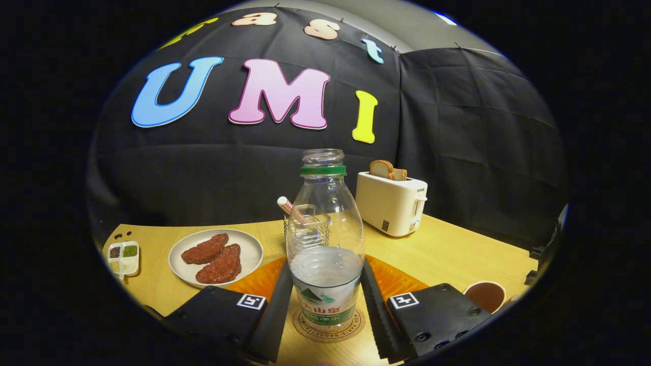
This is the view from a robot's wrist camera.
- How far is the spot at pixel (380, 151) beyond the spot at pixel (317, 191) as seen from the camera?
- 730 millimeters
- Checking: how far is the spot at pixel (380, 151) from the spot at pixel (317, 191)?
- 814 millimeters
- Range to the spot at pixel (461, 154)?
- 738 millimeters
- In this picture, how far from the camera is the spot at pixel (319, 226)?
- 103 millimeters
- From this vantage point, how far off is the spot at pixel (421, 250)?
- 335 millimeters
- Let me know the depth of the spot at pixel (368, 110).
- 727 millimeters
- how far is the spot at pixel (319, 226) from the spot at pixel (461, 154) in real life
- 1040 millimeters
